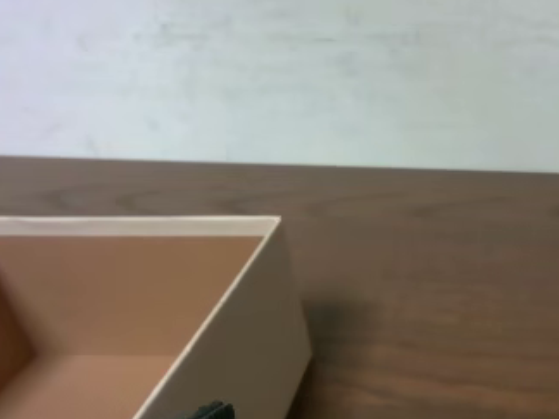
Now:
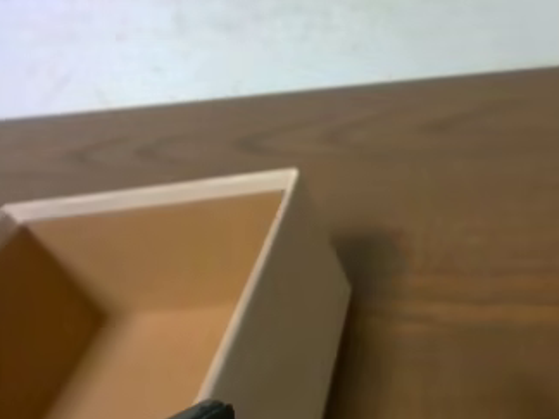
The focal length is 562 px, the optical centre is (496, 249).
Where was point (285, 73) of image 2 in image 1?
[281, 146]
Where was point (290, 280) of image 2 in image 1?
[251, 323]
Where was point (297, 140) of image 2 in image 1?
[281, 207]
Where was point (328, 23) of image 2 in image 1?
[332, 105]
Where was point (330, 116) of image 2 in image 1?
[318, 190]
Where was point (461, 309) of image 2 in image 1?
[425, 386]
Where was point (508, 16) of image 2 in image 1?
[503, 120]
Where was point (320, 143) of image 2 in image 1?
[303, 213]
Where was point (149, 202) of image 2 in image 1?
[118, 230]
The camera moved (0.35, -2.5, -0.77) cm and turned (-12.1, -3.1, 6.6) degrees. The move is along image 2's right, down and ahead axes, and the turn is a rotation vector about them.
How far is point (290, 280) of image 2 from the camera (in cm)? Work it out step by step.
In image 1: (251, 323)
Lens distortion: small
Without the rotation = (251, 323) rotated by (12.1, 3.1, -6.6) degrees = (292, 229)
Shift in y = 229 - 280 = -51 px
Pixels from centre = 229 - 249 = -20 px
Depth = (focal length * move down - pixels from centre * move ahead) / shift = (562 * (-2.5) - (-20) * (-0.77)) / (-51) = (-1405 - 15.4) / (-51) = -1420.4 / (-51) = 27.9 cm
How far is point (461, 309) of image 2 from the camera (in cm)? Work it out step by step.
In image 1: (425, 386)
Lens distortion: small
Without the rotation = (425, 386) rotated by (12.1, 3.1, -6.6) degrees = (466, 270)
Shift in y = 270 - 309 = -39 px
Pixels from centre = 270 - 249 = 21 px
Depth = (focal length * move down - pixels from centre * move ahead) / shift = (562 * (-2.5) - 21 * (-0.77)) / (-39) = (-1405 - (-16.17)) / (-39) = -1388.83 / (-39) = 35.6 cm
